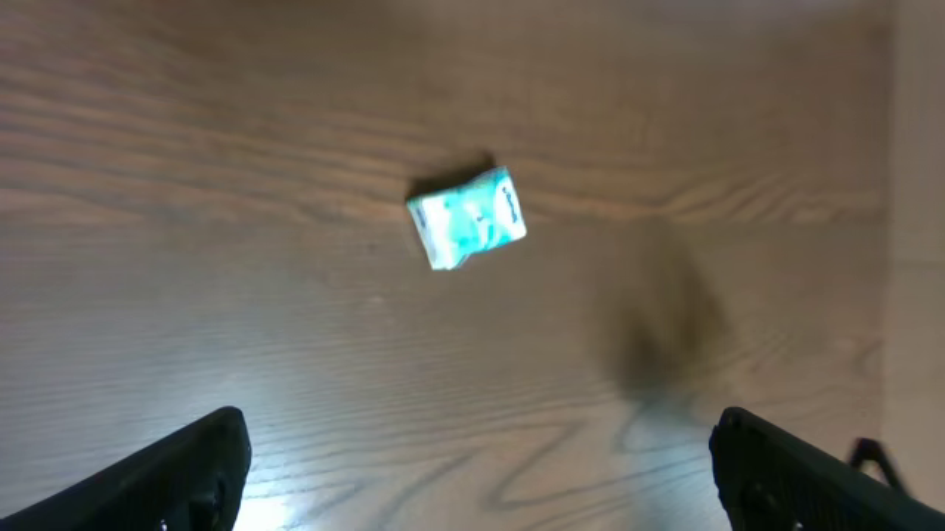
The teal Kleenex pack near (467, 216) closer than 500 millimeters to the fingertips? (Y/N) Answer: Y.
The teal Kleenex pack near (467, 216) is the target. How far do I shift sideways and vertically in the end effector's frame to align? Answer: 5 millimeters left / 38 millimeters down.
